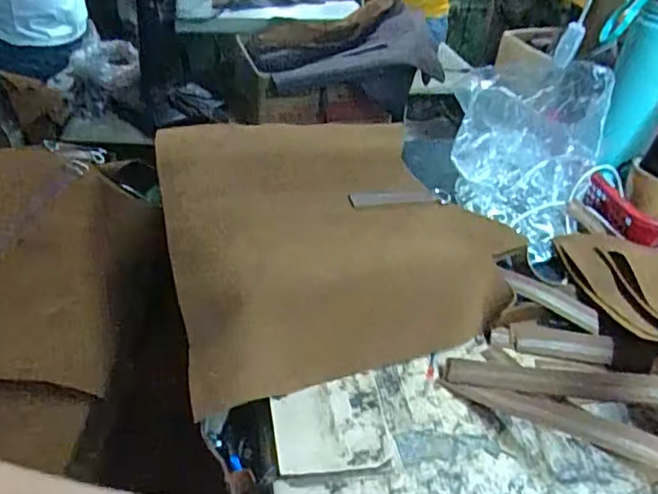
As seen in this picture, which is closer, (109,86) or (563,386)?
(563,386)

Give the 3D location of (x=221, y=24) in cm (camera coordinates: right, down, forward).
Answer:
(-30.7, -63.6, 169.6)

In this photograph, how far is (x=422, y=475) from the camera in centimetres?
42.5

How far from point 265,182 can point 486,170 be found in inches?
10.36

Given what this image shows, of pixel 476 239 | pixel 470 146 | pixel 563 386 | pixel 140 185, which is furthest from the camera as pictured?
pixel 140 185

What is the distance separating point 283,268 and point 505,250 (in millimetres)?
218

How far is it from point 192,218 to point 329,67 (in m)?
0.944

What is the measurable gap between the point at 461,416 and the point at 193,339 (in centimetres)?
22.4

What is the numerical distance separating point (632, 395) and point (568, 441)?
6.6 centimetres

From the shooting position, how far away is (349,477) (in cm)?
41.6

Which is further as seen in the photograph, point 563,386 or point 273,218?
point 273,218

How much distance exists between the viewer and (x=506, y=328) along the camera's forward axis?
55.1 cm

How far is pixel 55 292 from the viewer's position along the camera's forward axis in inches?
24.70

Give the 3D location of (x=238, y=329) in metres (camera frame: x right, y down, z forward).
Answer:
(-0.075, 0.067, 0.485)

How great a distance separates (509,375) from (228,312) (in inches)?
9.33

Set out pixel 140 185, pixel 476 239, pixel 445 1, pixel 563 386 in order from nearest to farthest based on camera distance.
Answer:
pixel 563 386 < pixel 476 239 < pixel 140 185 < pixel 445 1

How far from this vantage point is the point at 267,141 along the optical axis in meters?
0.713

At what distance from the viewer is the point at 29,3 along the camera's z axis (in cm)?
187.2

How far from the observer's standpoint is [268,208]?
61.2 cm

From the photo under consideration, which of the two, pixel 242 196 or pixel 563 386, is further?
pixel 242 196

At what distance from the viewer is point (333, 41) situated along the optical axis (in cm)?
158.4

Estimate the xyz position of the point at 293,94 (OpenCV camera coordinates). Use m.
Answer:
(-0.087, -0.376, 1.459)

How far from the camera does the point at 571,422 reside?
1.393 ft
